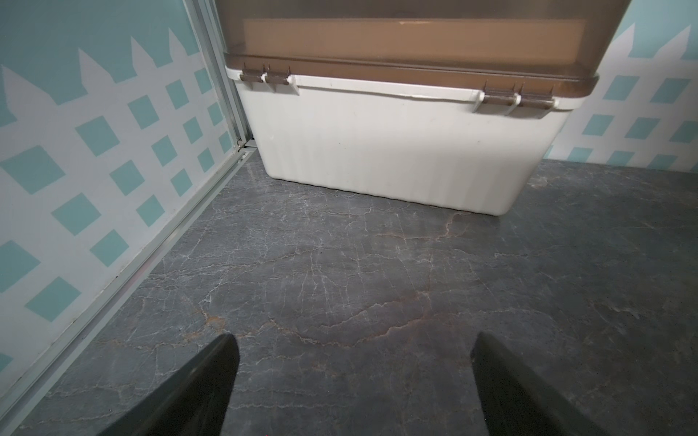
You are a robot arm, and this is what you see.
left or right from the fingertips to the storage box at pixel (397, 150) ... right
remaining fingertip advance to the storage box at pixel (397, 150) ... 18 cm
Camera frame vertical offset sign from the gripper's centerline for the storage box at pixel (397, 150) ... up
